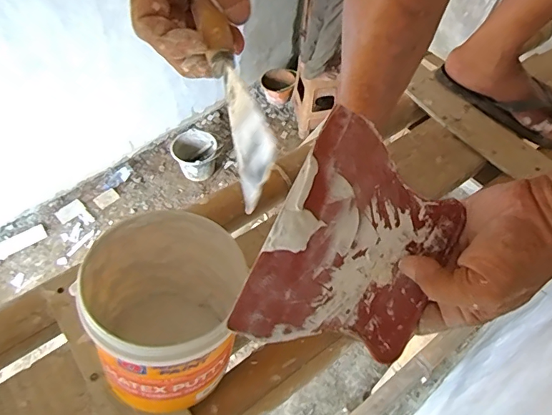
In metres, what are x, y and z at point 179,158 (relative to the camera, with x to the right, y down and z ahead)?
(-0.631, -0.319, 2.863)

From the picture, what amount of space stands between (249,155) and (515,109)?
0.645 meters

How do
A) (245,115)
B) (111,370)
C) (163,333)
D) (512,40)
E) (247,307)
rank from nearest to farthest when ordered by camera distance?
(245,115)
(247,307)
(111,370)
(163,333)
(512,40)

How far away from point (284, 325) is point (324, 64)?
266.4 centimetres

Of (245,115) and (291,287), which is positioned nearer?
(245,115)

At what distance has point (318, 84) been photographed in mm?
2851

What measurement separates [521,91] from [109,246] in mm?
687

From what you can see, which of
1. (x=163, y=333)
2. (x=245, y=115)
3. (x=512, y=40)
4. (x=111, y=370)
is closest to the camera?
(x=245, y=115)

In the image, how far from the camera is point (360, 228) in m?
0.315

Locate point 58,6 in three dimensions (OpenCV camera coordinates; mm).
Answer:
(-1009, -933, 2038)

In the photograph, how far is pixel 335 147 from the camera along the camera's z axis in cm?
30.8

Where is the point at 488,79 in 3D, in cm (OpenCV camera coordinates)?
(35.8, -21.7, 74.2)

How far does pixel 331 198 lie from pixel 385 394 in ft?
3.039

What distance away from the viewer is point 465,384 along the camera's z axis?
161.8 centimetres

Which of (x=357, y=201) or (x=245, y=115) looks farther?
(x=357, y=201)

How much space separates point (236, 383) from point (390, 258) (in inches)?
10.90

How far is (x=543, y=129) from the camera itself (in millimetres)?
743

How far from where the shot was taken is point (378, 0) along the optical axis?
0.386 m

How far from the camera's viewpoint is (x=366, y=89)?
0.462m

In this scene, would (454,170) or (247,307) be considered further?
(454,170)

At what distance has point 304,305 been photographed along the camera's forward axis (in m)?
0.310

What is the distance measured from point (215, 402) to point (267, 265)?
0.864ft

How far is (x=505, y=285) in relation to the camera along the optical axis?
26.8 centimetres
